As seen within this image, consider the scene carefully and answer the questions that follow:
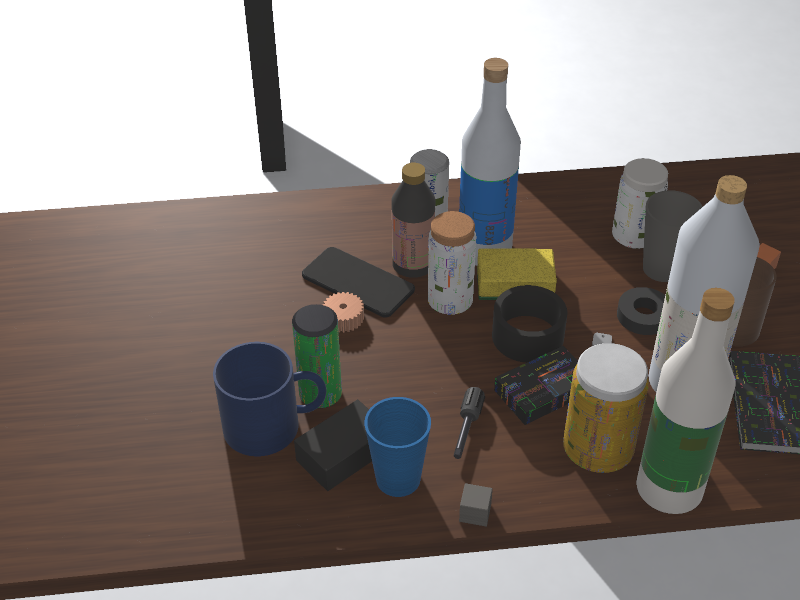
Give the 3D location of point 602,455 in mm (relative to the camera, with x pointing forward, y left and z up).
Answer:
(1320, -230, -177)

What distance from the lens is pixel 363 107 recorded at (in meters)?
3.000

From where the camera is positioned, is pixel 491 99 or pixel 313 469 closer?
pixel 313 469

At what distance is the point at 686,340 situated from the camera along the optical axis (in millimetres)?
1349

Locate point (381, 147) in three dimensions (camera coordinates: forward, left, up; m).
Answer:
(2.876, 0.046, 0.378)

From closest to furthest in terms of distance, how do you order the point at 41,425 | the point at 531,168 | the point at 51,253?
1. the point at 41,425
2. the point at 51,253
3. the point at 531,168

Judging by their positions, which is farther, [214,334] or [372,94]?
[372,94]

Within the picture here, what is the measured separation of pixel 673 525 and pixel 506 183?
482 mm

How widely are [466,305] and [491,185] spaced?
0.160m

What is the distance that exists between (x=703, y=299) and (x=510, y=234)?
49.1cm

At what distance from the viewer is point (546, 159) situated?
9.312 feet

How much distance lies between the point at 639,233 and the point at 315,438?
0.562m

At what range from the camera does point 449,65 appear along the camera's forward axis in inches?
123.57

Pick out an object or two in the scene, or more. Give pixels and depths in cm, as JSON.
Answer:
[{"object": "jar", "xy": [635, 199], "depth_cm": 156.5}, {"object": "cube", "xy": [475, 504], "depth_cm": 128.0}]

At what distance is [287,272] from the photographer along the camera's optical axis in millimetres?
1598

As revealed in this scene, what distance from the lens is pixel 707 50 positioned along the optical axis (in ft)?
10.453

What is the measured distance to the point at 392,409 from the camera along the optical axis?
1306mm

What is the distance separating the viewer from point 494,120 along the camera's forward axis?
1457mm
